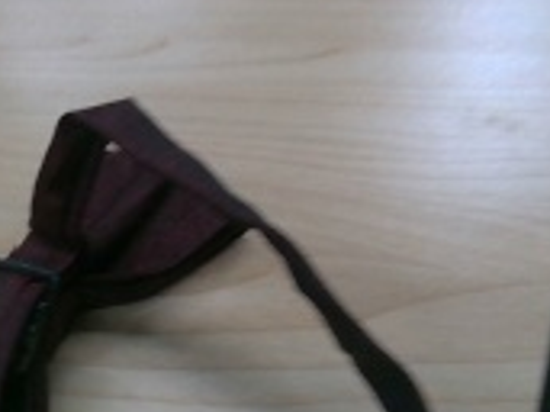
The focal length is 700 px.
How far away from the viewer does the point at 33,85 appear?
0.834 ft

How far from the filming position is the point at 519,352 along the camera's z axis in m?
0.169

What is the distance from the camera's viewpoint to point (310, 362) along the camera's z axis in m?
0.168

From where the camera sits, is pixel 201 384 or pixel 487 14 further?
pixel 487 14

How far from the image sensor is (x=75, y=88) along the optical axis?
0.825 ft

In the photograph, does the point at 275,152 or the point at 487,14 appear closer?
the point at 275,152

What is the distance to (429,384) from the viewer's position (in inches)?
6.44

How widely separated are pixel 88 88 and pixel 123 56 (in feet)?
0.070

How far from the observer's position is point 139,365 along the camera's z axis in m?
0.169

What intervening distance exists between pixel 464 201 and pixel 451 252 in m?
0.019

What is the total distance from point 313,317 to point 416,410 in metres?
0.034

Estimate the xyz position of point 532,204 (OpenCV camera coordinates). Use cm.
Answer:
(6.8, 0.0, 20.1)

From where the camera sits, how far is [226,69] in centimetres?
25.4

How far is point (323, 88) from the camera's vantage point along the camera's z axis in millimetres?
242

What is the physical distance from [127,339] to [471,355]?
8.3 cm

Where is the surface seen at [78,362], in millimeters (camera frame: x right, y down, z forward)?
(-50, 40, 170)

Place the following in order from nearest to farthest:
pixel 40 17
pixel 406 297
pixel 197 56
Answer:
pixel 406 297 < pixel 197 56 < pixel 40 17
